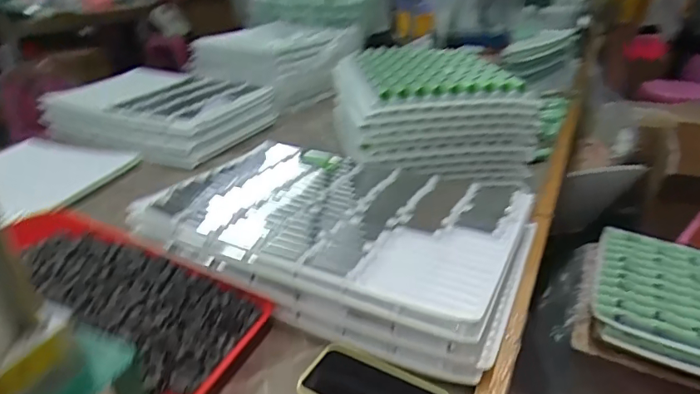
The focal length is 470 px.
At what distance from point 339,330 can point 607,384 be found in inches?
25.15

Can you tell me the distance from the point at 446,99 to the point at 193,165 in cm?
56.6

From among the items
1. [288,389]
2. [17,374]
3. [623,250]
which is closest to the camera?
[17,374]

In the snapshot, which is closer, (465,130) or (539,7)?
(465,130)

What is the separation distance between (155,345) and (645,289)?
822mm

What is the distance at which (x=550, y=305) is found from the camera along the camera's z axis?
1.017 metres

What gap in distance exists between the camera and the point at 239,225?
0.616 m

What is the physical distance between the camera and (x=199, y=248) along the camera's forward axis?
612mm

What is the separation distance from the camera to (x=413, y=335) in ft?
1.639

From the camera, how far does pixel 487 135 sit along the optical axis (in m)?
0.829

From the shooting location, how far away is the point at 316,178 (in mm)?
779

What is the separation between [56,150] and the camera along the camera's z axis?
3.562 ft

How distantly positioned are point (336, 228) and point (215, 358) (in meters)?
0.215

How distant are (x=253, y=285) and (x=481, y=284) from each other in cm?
27.1

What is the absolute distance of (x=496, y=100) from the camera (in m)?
0.800

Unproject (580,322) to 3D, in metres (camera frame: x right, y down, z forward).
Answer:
(0.431, 0.235, 0.880)

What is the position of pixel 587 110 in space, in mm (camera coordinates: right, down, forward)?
(742, -272, 1473)

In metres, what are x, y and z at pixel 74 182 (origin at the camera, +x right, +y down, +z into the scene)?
(-0.662, -0.035, 1.132)

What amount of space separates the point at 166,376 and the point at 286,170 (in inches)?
14.95

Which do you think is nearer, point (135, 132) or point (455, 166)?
point (455, 166)

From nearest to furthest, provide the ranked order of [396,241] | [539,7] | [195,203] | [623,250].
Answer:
[396,241]
[195,203]
[623,250]
[539,7]

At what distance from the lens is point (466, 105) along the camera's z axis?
796mm

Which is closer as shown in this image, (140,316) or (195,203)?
(140,316)
